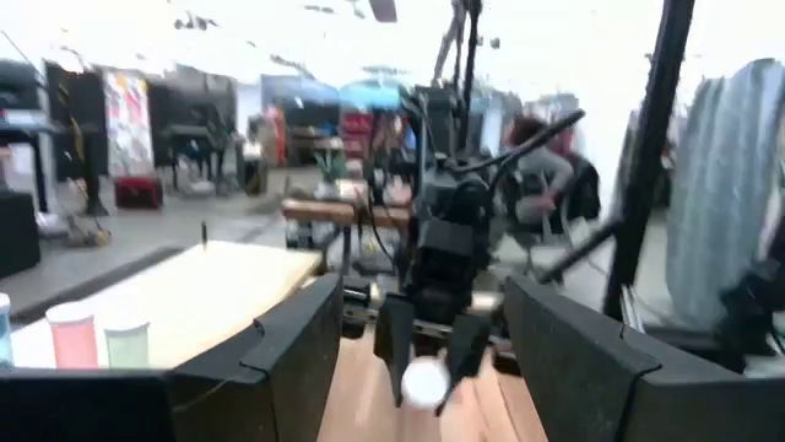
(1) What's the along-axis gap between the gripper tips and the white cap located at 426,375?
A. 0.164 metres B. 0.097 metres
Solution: B
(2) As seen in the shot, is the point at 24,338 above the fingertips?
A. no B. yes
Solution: A
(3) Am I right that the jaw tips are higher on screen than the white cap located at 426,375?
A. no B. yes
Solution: B
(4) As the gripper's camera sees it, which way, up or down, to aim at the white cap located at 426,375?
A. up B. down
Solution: B
